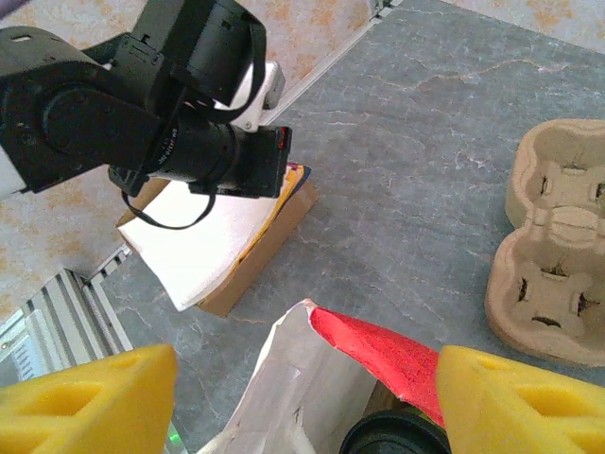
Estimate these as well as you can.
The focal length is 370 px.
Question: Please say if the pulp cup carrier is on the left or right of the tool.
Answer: right

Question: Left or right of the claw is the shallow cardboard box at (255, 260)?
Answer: left

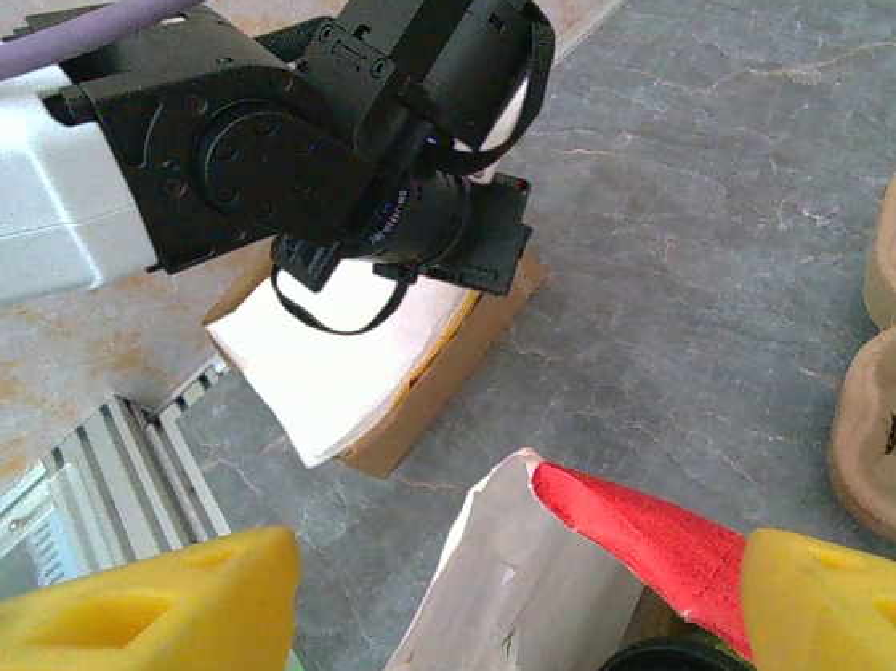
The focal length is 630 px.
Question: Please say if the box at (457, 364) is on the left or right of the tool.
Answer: left

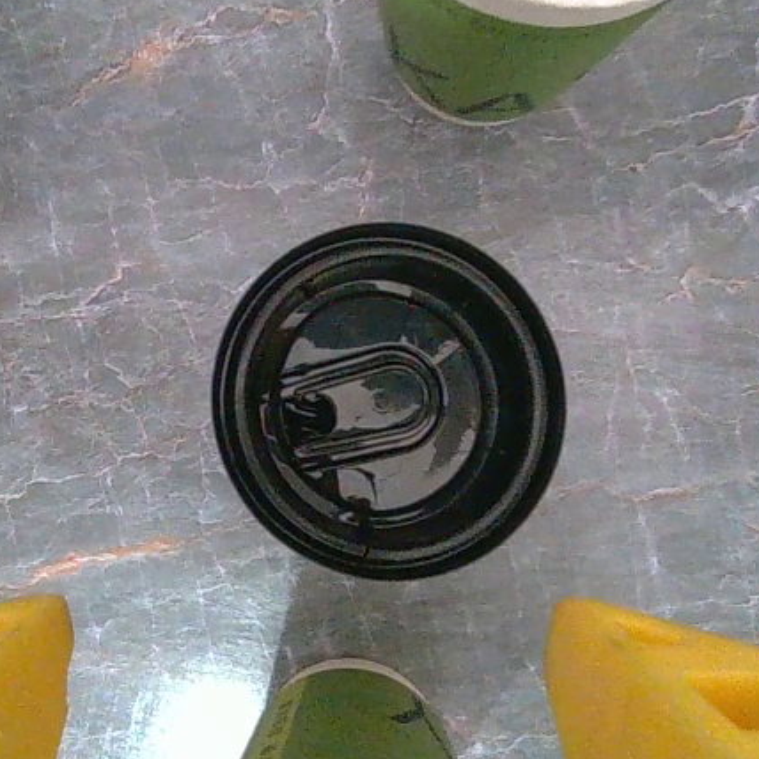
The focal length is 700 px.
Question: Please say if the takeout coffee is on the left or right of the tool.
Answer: right

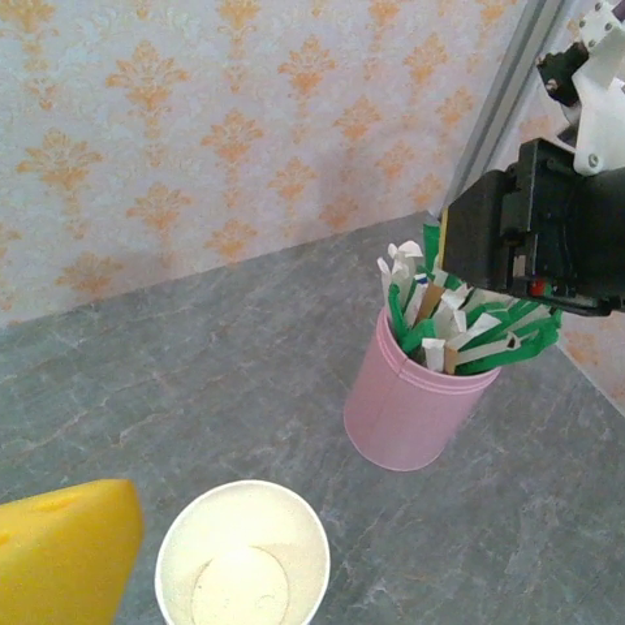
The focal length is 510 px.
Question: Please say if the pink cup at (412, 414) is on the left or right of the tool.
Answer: right

